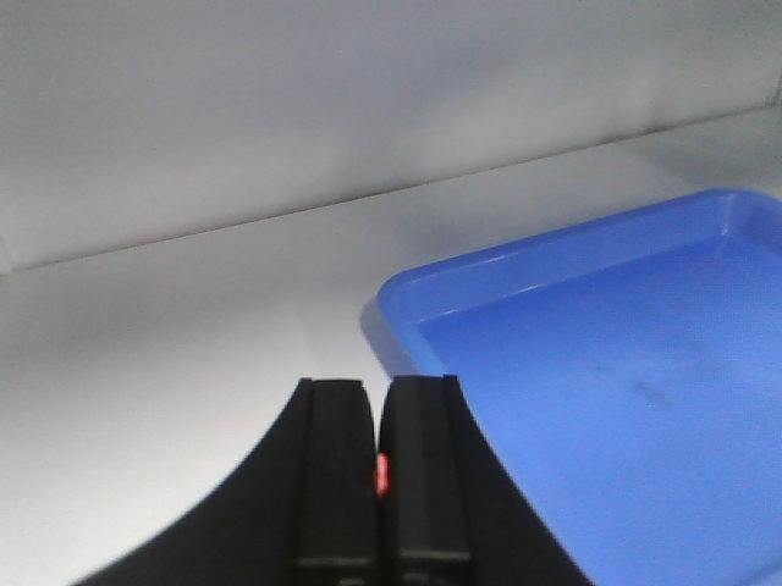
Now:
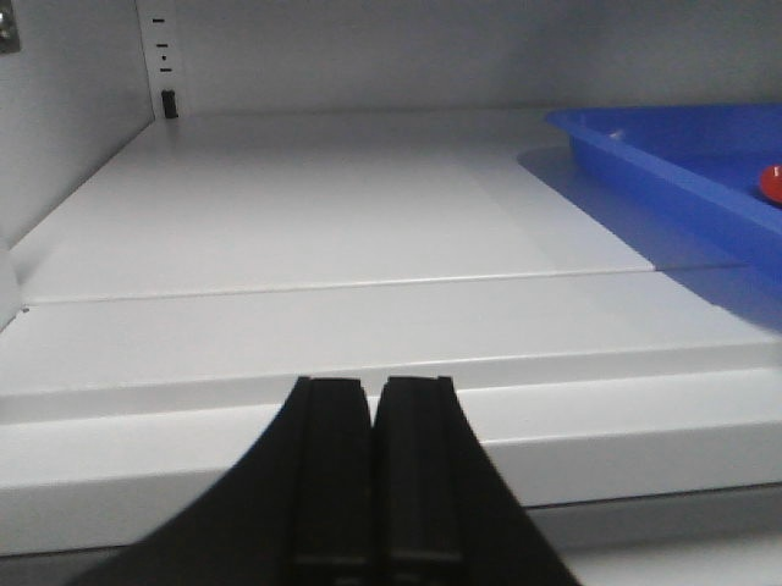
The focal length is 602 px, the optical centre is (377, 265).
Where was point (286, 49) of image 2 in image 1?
[105, 188]
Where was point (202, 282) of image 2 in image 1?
out of view
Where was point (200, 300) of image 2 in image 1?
out of view
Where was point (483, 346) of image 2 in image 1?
out of view
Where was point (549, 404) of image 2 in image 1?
out of view
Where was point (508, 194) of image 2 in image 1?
hidden
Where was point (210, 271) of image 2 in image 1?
out of view
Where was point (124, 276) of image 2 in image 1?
out of view
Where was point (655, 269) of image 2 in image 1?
hidden
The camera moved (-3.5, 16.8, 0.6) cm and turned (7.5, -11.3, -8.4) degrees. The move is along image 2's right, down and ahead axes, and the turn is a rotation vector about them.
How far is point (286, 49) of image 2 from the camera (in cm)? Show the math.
Same point in image 1: (105, 188)
Lens distortion: small
Without the rotation = (105, 188) rotated by (-7.5, 11.3, 8.4) degrees = (247, 242)
Shift in y = 242 − 49 = 193 px
Pixels from centre = 242 − 265 = -23 px
Depth = (focal length × move down − pixels from centre × move ahead) / shift = (602 × 16.8 − (-23) × 0.6) / 193 = (10113.6 − (-13.8)) / 193 = 10127.4 / 193 = 52.5 cm
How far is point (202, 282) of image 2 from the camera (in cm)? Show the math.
Same point in image 1: out of view, so can't triangulate
Depth by eye ≈ 23.0 cm
